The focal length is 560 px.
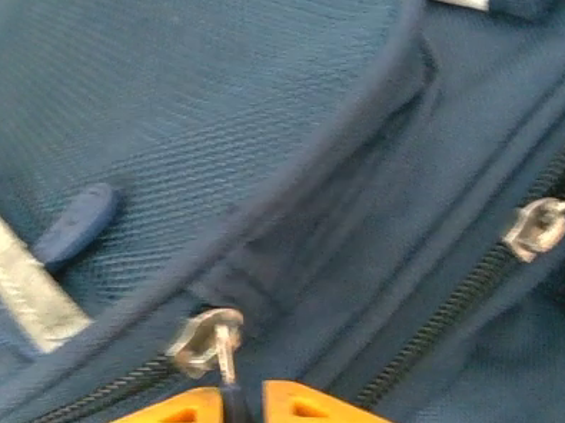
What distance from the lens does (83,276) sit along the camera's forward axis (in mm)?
109

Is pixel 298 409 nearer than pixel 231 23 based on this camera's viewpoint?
Yes

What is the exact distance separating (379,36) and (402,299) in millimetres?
50

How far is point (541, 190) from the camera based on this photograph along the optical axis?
11.7cm

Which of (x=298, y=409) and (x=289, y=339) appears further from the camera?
(x=289, y=339)

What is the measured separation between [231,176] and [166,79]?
0.121 ft

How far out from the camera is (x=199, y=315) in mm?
94

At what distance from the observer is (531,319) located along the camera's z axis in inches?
7.08

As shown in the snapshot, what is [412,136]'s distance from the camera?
0.370 feet

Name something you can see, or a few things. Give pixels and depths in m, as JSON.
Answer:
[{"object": "zipper slider", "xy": [208, 342], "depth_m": 0.094}]

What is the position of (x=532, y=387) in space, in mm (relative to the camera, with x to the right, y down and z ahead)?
(77, 54, 178)

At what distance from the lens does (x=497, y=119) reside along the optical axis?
113mm

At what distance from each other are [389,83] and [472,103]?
0.023 meters

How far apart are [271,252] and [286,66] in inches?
1.52

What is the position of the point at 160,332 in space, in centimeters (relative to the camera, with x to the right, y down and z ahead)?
(-2.0, 2.0, 9.3)

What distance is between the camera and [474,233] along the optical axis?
0.367ft

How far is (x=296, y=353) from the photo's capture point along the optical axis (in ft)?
0.346
